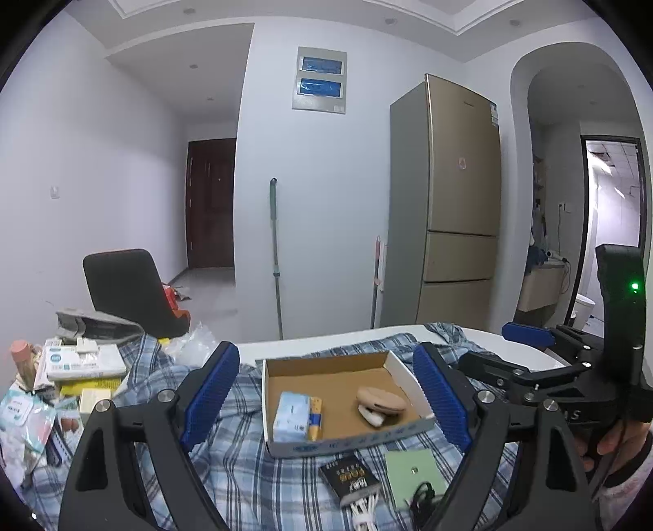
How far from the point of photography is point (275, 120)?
1264mm

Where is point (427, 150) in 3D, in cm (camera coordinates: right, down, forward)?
(48.5, -59.8, 102.5)

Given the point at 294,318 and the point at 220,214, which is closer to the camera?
the point at 294,318

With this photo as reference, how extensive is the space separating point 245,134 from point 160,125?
7.063ft

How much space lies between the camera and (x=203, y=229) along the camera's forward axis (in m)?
3.745

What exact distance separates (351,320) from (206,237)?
315.1 cm

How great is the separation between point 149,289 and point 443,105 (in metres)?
1.560

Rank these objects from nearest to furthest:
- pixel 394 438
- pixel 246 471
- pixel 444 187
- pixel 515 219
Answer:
pixel 246 471
pixel 394 438
pixel 444 187
pixel 515 219

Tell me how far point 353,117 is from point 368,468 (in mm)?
1658

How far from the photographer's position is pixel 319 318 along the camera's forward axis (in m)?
1.633

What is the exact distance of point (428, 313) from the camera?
1.217m

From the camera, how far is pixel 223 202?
12.108 feet

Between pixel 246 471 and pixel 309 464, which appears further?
pixel 309 464

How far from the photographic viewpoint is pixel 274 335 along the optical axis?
1.601 m

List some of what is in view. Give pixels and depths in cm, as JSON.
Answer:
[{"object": "tissue pack", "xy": [290, 417], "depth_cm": 28.3}, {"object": "cardboard box", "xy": [286, 445], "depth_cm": 25.0}]

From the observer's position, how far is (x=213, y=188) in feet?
11.814

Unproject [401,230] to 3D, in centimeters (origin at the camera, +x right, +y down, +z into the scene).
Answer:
(43.2, -26.3, 138.3)

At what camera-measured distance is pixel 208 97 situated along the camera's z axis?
230.7 cm
